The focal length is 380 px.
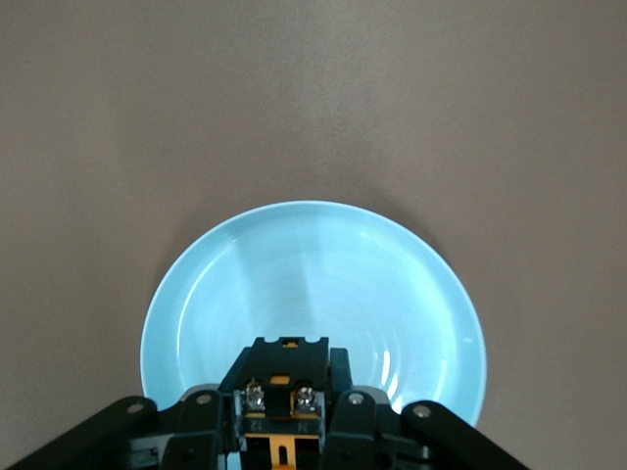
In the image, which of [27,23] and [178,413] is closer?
[178,413]

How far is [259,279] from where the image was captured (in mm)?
212

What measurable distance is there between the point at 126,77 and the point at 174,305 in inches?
4.98

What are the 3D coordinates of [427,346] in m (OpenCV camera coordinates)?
(0.062, 0.060, 0.211)

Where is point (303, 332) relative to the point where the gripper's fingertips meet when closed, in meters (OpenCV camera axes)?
(0.003, -0.009, 0.051)

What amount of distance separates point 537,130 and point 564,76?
0.03 metres

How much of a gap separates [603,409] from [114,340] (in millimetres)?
291

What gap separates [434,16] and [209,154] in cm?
13.8

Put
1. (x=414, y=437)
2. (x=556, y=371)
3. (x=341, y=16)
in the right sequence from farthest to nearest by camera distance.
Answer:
(x=556, y=371)
(x=341, y=16)
(x=414, y=437)

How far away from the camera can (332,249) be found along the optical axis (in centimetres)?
20.7

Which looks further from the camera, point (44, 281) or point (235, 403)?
point (44, 281)

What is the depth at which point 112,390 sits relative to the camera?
23.1 centimetres

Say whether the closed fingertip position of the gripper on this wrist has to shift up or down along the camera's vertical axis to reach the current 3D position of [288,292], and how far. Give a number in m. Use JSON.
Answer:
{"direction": "up", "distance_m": 0.033}

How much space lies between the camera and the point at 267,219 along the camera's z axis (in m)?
0.20

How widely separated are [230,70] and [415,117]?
10.2cm

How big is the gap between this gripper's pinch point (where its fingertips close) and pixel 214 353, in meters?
0.07

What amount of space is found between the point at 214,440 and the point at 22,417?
0.23 meters

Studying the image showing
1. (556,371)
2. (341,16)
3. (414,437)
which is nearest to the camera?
(414,437)

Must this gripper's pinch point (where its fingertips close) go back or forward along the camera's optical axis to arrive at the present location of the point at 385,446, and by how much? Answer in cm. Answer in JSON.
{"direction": "back", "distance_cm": 5.8}

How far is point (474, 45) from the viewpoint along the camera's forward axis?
0.20 meters

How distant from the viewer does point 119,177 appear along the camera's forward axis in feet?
0.70

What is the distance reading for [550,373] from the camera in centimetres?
21.8

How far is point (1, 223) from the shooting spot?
218 mm

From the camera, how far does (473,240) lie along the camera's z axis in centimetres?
20.9

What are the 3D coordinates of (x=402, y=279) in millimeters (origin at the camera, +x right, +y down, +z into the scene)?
(46, 22, 206)

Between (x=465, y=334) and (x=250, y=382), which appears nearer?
(x=250, y=382)

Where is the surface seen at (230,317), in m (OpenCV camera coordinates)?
(-0.049, 0.045, 0.216)
